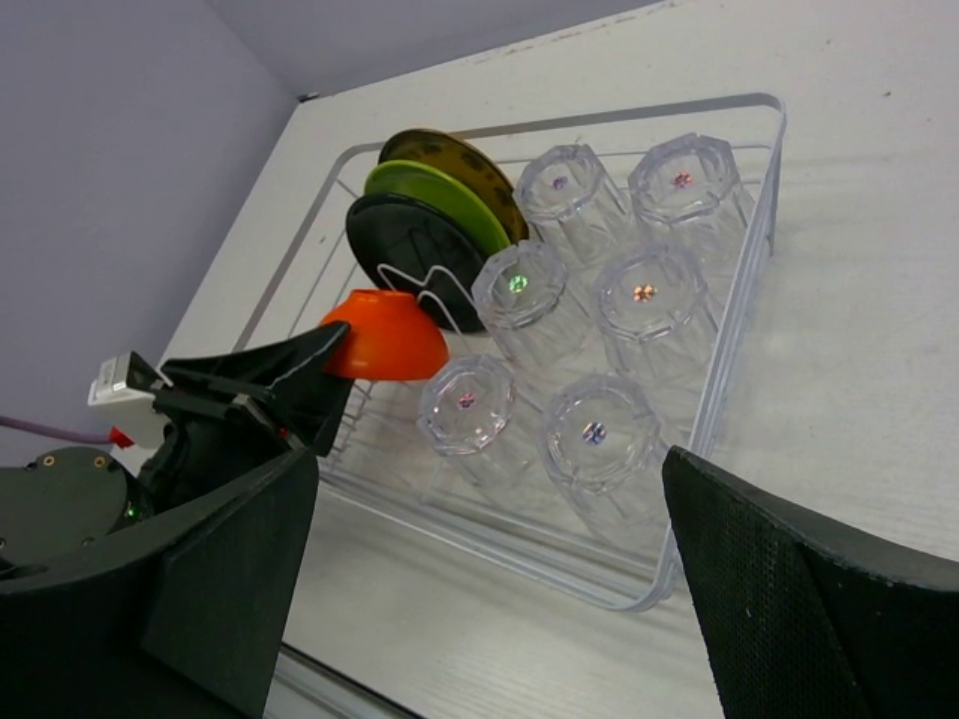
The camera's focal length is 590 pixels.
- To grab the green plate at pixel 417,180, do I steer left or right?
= left
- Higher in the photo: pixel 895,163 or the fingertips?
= Pixel 895,163
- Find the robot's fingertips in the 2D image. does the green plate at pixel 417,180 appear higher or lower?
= Higher
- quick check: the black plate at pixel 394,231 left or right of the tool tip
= left
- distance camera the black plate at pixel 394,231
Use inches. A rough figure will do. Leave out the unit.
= 18
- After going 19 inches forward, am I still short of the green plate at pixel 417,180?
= No
